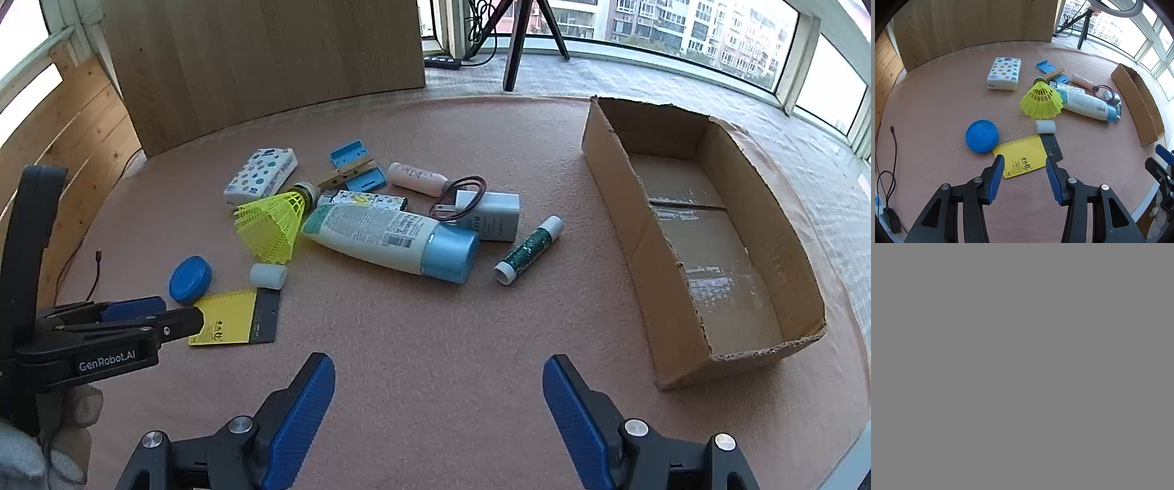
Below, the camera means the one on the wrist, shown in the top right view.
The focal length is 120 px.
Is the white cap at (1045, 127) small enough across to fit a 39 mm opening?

Yep.

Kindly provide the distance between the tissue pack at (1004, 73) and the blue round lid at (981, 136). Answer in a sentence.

They're about 112 mm apart.

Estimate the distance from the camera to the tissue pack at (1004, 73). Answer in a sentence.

It's about 182 mm away.

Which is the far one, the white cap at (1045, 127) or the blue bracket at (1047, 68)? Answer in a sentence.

I'd go with the blue bracket.

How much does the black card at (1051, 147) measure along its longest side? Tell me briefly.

Best guess, 47 mm.

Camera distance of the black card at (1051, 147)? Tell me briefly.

Around 171 mm.

